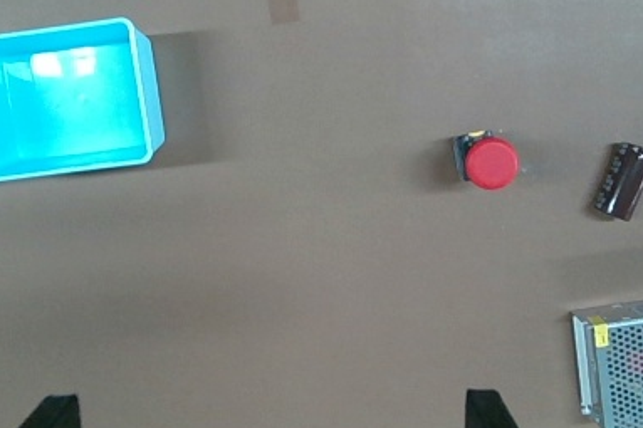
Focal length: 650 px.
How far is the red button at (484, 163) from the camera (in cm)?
47.5
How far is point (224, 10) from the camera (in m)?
0.54
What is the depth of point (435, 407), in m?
0.58
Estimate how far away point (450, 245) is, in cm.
56.3
